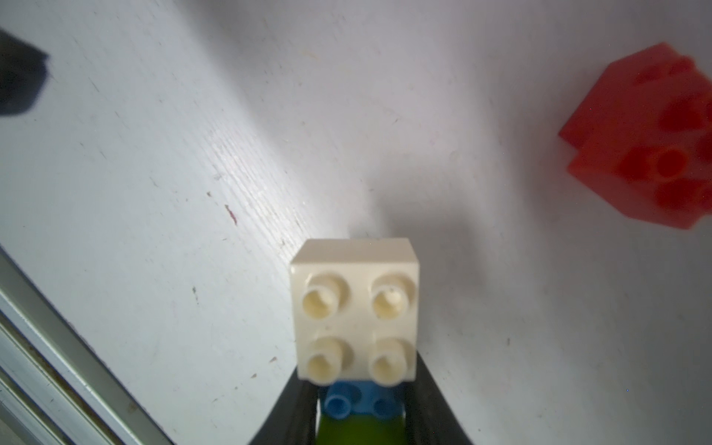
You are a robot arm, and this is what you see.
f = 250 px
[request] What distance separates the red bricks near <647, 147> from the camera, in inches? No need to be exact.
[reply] About 3 inches
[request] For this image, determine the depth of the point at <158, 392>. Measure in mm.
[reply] About 149 millimeters
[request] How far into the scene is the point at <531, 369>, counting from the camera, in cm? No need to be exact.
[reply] About 13 centimeters
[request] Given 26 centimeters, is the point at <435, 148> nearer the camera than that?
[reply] Yes
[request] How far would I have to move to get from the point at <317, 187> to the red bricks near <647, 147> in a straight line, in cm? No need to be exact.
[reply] About 11 centimeters
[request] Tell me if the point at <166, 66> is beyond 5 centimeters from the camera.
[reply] Yes
